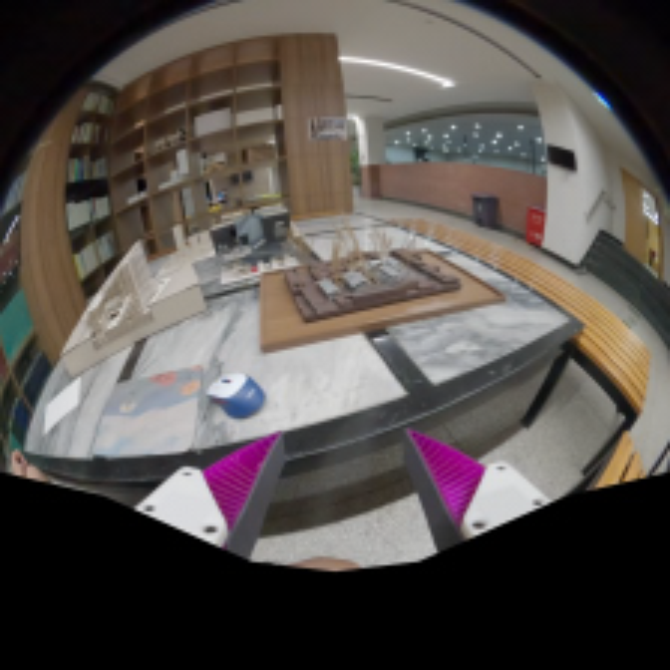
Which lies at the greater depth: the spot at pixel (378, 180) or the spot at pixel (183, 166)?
Of the spot at pixel (378, 180) and the spot at pixel (183, 166), the one farther from the camera is the spot at pixel (378, 180).

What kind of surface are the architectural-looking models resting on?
They are resting on a table with a grey and white marble pattern.

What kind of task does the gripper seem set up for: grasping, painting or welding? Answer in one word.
Grasping

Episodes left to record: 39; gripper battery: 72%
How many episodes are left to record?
There are 39 episodes left to record.

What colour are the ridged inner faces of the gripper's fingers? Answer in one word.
Magenta

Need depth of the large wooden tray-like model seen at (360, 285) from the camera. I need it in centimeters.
The large wooden tray-like model seen at (360, 285) lies at roughly 61.6 cm from the camera.

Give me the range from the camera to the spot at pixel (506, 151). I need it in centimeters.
Seen from the camera, the spot at pixel (506, 151) lies at a depth of 313.1 cm.

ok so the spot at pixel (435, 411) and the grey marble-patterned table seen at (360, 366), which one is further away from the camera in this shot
Between the spot at pixel (435, 411) and the grey marble-patterned table seen at (360, 366), the greater distance from the camera belongs to the grey marble-patterned table seen at (360, 366).

